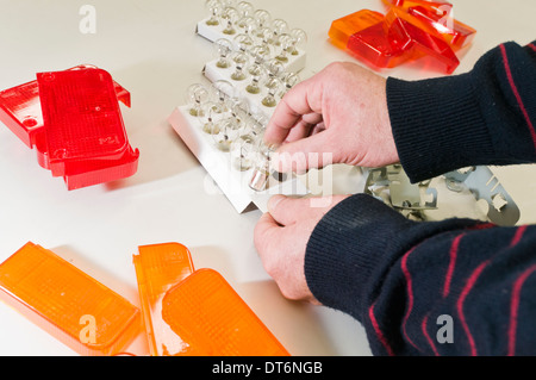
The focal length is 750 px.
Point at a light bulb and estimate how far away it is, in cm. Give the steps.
Position in the image: (261, 169)
Edge pixels: (256, 191), (267, 147)
Apparent span = √((267 − 256)² + (191 − 147)²) = 45 px
Actual span ≈ 4.4 cm
Depth = focal length × actual span ÷ apparent span = 750 × 4.4 ÷ 45 = 73.3 cm
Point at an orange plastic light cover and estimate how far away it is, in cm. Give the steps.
Position in the image: (217, 319)
Edge pixels: (168, 291), (287, 355)
Apparent span = √((287 − 168)² + (355 − 291)²) = 135 px
Actual span ≈ 11.3 cm
Depth = focal length × actual span ÷ apparent span = 750 × 11.3 ÷ 135 = 62.8 cm
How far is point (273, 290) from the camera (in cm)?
68.4
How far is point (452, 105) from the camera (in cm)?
72.4
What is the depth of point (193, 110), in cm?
77.8
